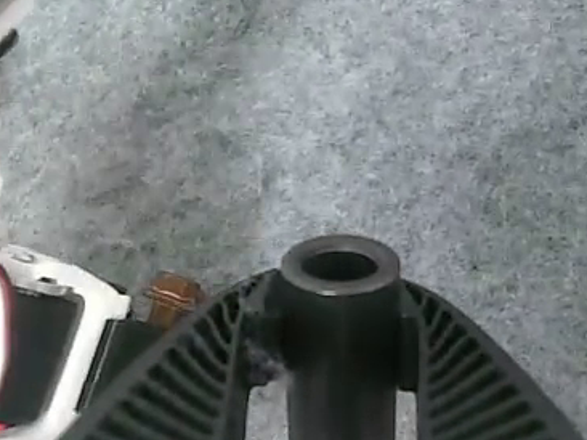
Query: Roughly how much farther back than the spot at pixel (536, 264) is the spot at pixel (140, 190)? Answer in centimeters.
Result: Approximately 6.5 centimeters
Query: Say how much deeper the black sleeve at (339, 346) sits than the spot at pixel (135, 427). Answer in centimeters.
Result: Approximately 2.2 centimeters
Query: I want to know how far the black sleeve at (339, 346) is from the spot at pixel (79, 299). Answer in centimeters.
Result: Approximately 10.6 centimeters
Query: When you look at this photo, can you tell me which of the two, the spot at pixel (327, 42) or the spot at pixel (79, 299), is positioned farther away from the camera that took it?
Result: The spot at pixel (327, 42)
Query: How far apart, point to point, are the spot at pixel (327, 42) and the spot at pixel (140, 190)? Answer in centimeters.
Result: Approximately 9.1 centimeters
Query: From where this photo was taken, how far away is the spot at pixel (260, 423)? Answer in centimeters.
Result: Approximately 23.8 centimeters
